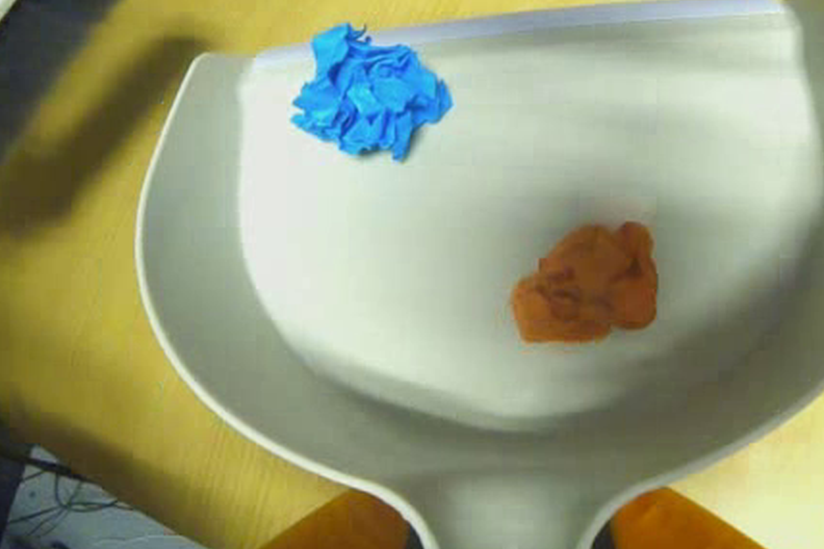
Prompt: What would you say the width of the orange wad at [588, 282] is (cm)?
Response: The orange wad at [588, 282] is roughly 3.9cm across.

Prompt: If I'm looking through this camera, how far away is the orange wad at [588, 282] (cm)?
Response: In camera coordinates, the orange wad at [588, 282] has a depth of 15.9cm.

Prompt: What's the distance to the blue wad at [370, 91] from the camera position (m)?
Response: The camera sees the blue wad at [370, 91] at a depth of 0.179m.

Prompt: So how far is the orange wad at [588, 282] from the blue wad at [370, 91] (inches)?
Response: The Euclidean distance from the orange wad at [588, 282] to the blue wad at [370, 91] measures 3.5in.

